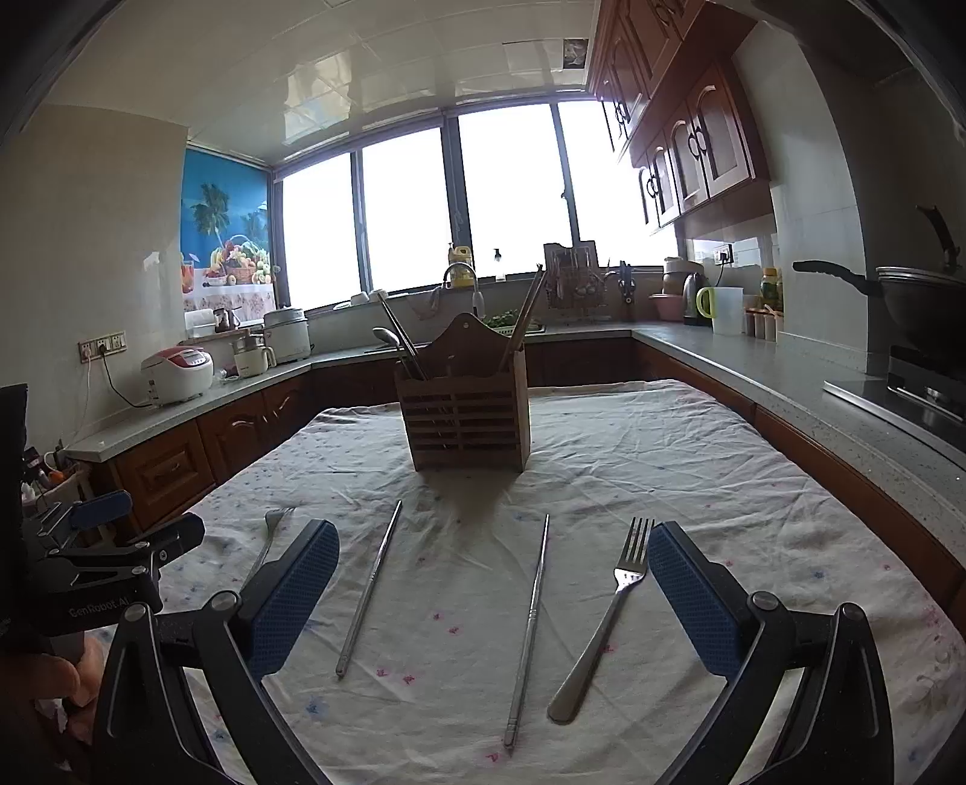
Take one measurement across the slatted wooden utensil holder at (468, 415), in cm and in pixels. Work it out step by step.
Real size: about 19.1 cm
Opposite edges: (457, 316), (466, 467)
Size in pixels = sqrt((466 - 457)^2 + (467 - 316)^2) = 151 px
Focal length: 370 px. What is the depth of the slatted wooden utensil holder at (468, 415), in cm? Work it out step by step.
Distance = focal length * real size / size in pixels = 370 * 19.1 / 151 = 46.8 cm
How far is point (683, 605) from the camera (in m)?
0.079
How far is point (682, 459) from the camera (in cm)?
39.5
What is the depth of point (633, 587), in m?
0.226
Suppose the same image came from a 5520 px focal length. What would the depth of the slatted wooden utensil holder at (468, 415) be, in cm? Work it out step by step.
Distance = focal length * real size / size in pixels = 5520 * 19.1 / 151 = 698.2 cm
